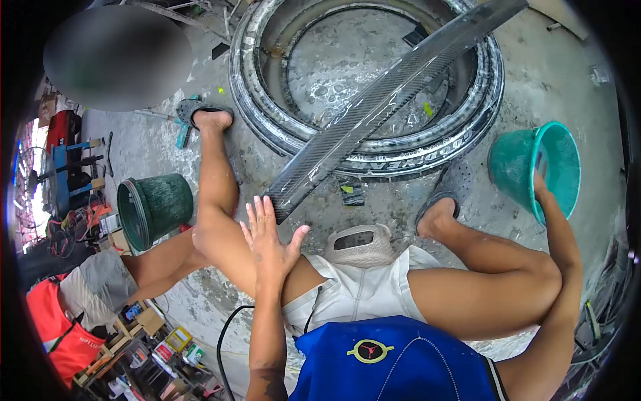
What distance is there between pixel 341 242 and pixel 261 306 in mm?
392

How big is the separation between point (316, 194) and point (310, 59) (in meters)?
0.463

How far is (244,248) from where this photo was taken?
0.427 metres

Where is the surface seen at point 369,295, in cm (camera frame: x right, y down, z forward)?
(8.4, 17.6, 39.2)

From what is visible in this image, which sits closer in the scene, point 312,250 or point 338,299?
point 338,299

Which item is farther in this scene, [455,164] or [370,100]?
[455,164]

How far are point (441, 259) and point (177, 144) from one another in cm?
115.9

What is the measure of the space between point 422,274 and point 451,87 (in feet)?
1.733

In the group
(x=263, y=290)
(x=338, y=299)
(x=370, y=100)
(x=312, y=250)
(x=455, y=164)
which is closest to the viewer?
(x=370, y=100)

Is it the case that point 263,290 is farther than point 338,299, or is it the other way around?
point 338,299

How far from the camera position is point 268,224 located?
1.275 feet

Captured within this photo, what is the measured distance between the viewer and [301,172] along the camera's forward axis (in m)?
0.386

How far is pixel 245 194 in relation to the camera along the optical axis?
2.371ft

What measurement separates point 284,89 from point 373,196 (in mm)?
447

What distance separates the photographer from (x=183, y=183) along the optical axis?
0.753m

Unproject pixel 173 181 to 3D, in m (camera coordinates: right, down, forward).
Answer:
(-0.678, -0.127, 0.705)

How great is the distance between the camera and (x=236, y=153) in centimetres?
68.3

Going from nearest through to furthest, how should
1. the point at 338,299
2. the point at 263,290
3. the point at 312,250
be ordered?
1. the point at 263,290
2. the point at 338,299
3. the point at 312,250

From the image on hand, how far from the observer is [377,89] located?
1.034 feet

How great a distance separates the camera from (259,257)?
0.370 metres

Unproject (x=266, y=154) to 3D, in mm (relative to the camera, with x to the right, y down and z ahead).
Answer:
(-211, -192, 667)

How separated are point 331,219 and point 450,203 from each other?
0.385 m

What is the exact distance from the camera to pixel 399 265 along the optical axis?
399 millimetres
